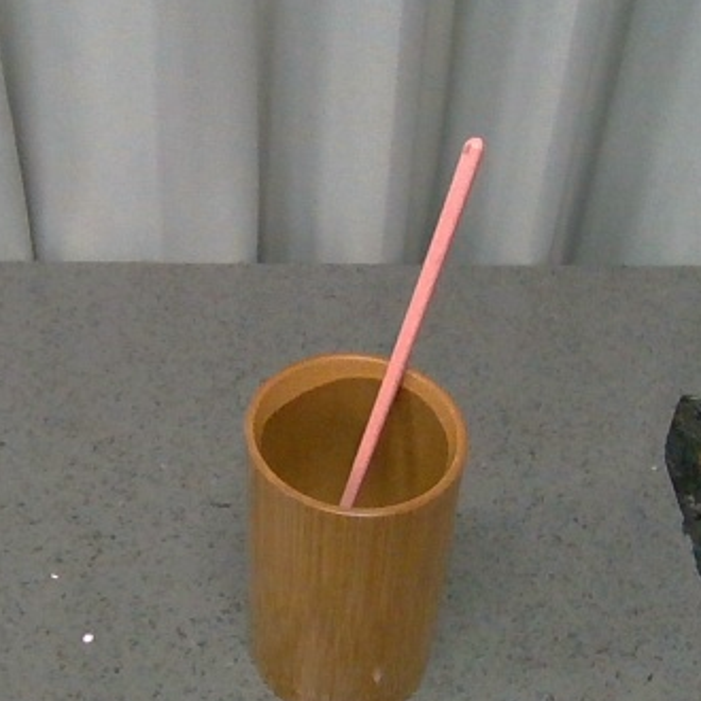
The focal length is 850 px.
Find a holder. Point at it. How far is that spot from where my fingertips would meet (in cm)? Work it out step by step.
Where the fingertips would meet: at (300, 417), depth ≈ 10.0 cm
Holder: at (355, 538), depth ≈ 28.2 cm
Ahead = object depth − fingertip depth = 28.2 − 10.0 = 18.2 cm
Right of the fingertips ≈ 3.3 cm
Down from the fingertips ≈ 8.2 cm
Distance = √(ahead² + right² + down²) = √(18.2² + 3.3² + 8.2²) = 20.2 cm
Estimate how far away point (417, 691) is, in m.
0.356
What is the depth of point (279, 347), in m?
0.555
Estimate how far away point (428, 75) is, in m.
0.601
